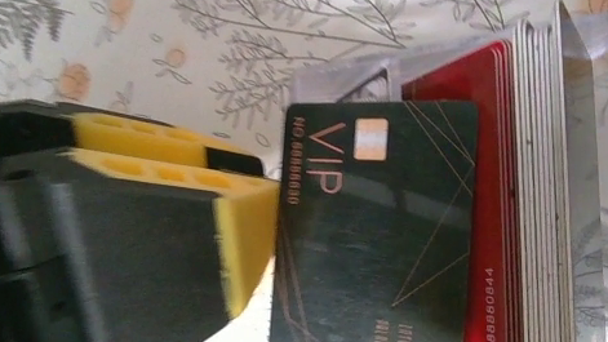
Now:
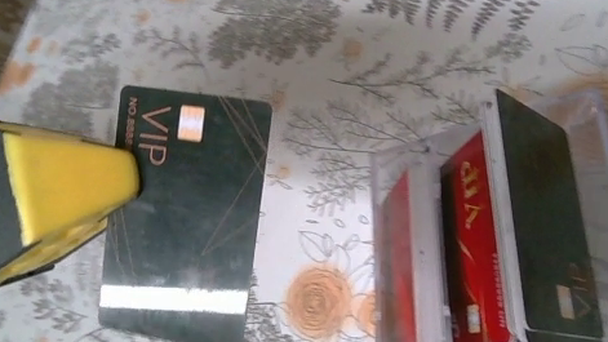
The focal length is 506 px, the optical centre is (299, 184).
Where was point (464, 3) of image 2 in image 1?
out of view
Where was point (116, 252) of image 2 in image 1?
moved
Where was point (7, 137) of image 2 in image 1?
moved
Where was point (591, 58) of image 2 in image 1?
out of view
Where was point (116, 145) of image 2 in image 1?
moved
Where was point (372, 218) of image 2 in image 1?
hidden
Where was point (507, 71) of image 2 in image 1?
out of view
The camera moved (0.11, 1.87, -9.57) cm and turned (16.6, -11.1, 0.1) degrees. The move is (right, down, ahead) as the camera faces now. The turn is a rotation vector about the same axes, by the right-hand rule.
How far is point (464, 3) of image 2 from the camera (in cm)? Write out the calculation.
Same point in image 1: out of view, so can't triangulate
Estimated depth ≈ 30.0 cm
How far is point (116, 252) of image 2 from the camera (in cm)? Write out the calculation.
Same point in image 1: it moved, so can't triangulate
Estimated depth ≈ 17.2 cm
